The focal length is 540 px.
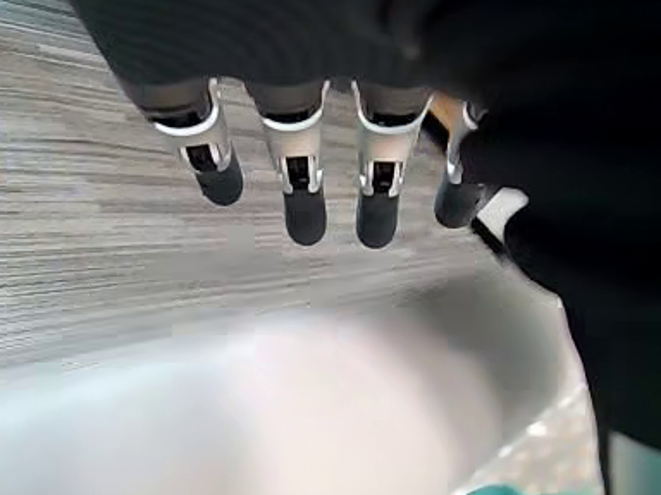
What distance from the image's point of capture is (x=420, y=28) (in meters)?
0.065

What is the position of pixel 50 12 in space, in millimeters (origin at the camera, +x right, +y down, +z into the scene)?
(-411, -341, 857)

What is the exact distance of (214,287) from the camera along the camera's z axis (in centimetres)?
70.0

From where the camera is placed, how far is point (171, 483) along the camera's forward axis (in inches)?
5.53

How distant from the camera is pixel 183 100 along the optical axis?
10.8 cm

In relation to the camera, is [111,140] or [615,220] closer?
[615,220]

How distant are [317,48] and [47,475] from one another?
0.396 ft

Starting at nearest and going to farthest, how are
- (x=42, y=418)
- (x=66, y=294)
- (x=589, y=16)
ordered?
(x=589, y=16) < (x=42, y=418) < (x=66, y=294)

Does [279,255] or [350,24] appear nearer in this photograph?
[350,24]

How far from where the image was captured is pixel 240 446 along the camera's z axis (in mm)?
154

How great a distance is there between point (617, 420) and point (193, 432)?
0.396 ft

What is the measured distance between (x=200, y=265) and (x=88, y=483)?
588 millimetres

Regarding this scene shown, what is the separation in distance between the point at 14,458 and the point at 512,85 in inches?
5.52

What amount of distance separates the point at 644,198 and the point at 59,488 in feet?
0.463

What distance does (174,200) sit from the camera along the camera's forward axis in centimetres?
75.6

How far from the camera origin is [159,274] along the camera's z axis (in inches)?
26.34

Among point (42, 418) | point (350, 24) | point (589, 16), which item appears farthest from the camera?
point (42, 418)

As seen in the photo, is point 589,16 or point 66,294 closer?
point 589,16

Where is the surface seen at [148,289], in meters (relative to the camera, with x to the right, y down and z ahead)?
(-0.218, 0.053, 0.653)

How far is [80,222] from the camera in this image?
664mm

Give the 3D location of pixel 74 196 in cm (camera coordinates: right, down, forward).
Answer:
(-31.2, -5.9, 68.2)

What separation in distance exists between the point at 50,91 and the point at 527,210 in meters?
0.825

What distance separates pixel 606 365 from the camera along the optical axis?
61mm
